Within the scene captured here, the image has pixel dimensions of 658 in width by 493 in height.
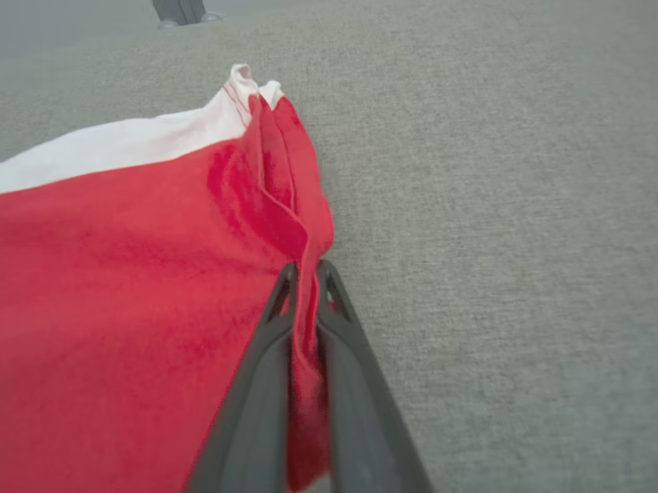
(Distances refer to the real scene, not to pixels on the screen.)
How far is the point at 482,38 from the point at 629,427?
20.6 centimetres

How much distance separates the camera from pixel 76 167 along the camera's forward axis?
0.148m

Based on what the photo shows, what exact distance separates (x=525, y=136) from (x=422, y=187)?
5.9cm

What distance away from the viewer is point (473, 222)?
0.468 ft

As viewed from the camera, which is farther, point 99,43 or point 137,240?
point 99,43

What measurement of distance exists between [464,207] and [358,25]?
0.154 m

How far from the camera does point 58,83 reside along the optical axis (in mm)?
206

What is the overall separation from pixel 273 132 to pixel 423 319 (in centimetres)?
9.6

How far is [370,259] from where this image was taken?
13.4cm

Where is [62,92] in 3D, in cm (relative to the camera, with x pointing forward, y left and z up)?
(20.0, 17.4, 10.2)

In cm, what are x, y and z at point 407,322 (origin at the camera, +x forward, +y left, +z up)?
(12.3, -2.8, -2.7)

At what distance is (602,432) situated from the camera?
0.108 metres

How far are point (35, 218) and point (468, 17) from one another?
27.1 centimetres

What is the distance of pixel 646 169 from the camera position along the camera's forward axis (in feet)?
0.513

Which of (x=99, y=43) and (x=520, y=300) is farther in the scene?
(x=99, y=43)

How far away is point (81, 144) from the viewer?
156mm

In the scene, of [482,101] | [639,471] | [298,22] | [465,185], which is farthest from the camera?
[298,22]

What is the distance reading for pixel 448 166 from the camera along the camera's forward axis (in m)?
0.157

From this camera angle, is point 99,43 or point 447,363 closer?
point 447,363

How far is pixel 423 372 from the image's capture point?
0.115 m

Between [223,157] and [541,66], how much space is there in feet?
0.592

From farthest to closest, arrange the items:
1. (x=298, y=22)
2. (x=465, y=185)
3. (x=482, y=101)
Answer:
(x=298, y=22)
(x=482, y=101)
(x=465, y=185)

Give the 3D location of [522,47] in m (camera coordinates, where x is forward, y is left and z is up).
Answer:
(0.203, -0.112, 0.115)
